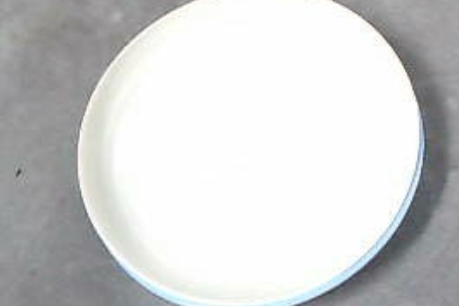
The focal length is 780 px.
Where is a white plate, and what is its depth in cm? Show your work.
Location: (253, 142)
Endpoints: (96, 227), (406, 72)
Apparent span = sqrt((406 - 96)^2 + (227 - 72)^2) = 347 px
Real span ≈ 20.2 cm
Distance from the camera = focal length * real span / apparent span = 780 * 20.2 / 347 = 45.4 cm
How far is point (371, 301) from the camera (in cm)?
41.1
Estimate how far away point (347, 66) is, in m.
0.475
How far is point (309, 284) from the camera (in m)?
0.404
